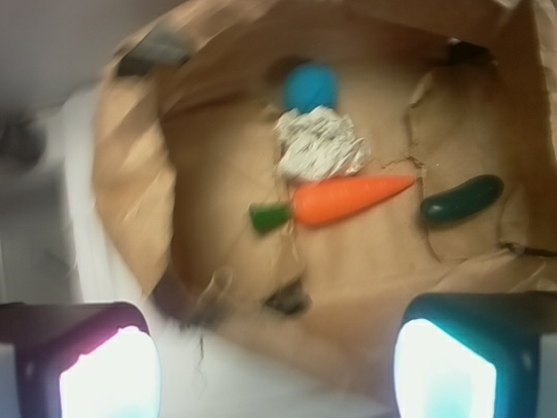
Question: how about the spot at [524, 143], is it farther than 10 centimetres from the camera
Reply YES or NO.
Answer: YES.

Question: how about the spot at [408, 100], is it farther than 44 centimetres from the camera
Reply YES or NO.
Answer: NO.

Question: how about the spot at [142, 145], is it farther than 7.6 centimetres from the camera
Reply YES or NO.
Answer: YES.

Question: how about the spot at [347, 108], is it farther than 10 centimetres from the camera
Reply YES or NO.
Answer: YES.

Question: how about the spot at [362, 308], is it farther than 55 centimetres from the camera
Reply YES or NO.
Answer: NO.

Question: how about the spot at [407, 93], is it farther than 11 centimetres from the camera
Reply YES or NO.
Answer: YES.

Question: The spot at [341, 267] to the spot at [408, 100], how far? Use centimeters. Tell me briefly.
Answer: Measured point to point, the spot at [341, 267] and the spot at [408, 100] are 14 centimetres apart.

